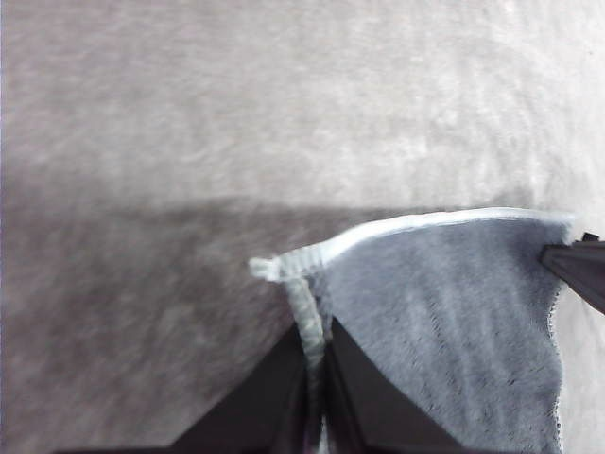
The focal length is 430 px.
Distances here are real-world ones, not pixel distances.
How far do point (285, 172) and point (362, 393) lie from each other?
0.087 metres

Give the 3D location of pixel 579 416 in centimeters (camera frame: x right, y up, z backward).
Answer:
(19.6, -14.1, -31.8)

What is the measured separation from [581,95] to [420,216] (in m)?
0.290

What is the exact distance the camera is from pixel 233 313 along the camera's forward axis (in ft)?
0.430

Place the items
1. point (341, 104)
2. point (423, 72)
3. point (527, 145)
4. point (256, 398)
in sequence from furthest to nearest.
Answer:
1. point (527, 145)
2. point (423, 72)
3. point (341, 104)
4. point (256, 398)

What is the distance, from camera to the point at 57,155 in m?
0.104

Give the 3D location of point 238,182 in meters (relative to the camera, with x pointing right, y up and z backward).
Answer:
(-0.024, 0.014, -0.137)

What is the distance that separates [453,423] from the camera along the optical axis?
0.655 ft

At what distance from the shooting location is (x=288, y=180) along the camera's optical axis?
0.493 feet

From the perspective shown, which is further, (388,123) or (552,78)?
(552,78)

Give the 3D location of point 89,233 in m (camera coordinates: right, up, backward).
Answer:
(-0.056, -0.002, -0.107)

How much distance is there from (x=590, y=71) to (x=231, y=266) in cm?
43.6

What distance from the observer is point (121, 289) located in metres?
0.110

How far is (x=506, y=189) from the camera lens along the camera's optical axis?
0.869 feet

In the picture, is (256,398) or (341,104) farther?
(341,104)

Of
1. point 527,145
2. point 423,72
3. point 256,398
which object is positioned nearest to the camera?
point 256,398

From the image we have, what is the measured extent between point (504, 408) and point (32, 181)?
0.768 feet

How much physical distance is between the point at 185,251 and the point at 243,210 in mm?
23

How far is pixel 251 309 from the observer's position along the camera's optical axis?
135mm

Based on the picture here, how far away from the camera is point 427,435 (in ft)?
0.231

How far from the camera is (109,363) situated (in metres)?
0.107

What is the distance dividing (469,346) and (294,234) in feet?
0.391

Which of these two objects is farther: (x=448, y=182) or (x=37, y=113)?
(x=448, y=182)
